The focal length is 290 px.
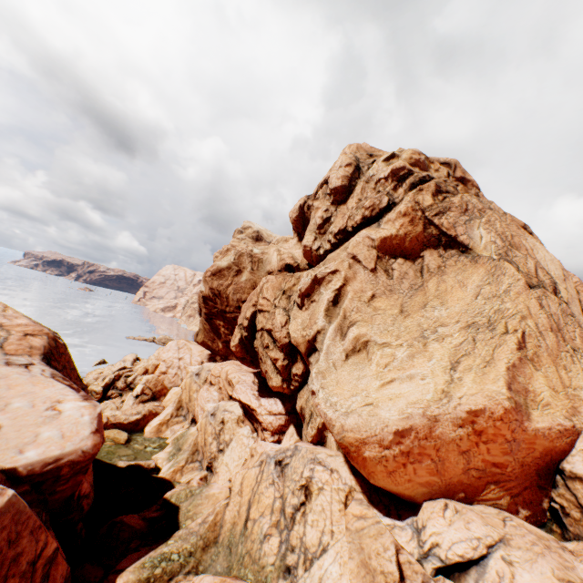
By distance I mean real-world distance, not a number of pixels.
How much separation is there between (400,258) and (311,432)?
1244cm

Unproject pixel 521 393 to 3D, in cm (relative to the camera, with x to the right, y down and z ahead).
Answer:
(1011, 446, 1281)

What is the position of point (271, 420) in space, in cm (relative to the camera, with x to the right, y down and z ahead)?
(-157, 1032, 2334)

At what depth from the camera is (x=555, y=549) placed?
10375mm

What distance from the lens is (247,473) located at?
16.9 metres

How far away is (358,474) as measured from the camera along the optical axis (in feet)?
47.9

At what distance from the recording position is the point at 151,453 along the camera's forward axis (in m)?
31.8

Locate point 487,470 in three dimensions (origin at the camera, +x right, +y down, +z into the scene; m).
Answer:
(8.66, 7.90, 12.86)

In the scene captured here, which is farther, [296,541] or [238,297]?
[238,297]

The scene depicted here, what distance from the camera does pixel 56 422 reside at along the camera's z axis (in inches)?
531

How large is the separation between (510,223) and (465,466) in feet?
59.9

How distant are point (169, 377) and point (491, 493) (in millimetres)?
43314

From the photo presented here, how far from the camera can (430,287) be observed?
18.2 m

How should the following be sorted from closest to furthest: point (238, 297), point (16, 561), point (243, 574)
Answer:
1. point (16, 561)
2. point (243, 574)
3. point (238, 297)

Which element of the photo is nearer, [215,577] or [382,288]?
[215,577]

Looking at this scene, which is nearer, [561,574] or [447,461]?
[561,574]

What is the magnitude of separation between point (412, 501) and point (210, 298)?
2798 cm

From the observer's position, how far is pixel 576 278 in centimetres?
2483

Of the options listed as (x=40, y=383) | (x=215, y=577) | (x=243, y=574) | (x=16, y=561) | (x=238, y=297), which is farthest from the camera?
(x=238, y=297)

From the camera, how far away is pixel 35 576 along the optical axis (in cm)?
948

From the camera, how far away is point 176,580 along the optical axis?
539 inches

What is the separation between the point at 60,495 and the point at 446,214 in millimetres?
26497

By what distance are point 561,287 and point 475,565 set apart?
18353 mm
